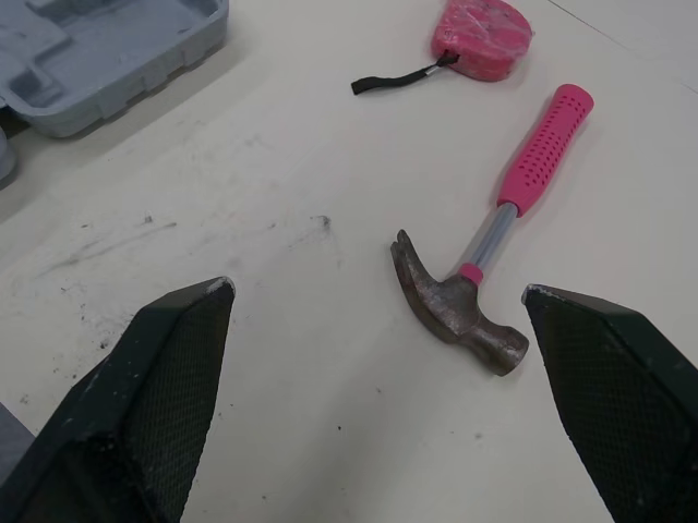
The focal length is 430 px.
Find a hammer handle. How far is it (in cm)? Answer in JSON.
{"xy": [531, 171], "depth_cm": 21.4}
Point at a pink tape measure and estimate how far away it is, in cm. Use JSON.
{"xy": [483, 37], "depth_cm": 24.7}
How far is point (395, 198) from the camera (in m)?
0.21
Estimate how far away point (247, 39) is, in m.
0.24
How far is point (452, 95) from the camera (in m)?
0.24
